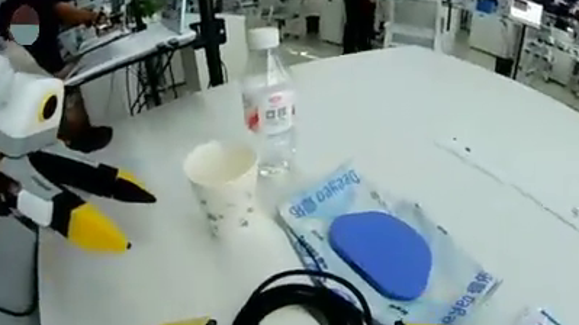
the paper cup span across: 58 mm.
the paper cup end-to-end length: 91 mm.
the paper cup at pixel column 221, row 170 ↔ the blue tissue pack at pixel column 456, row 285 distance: 247 mm.
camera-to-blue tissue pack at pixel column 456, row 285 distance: 235 mm.
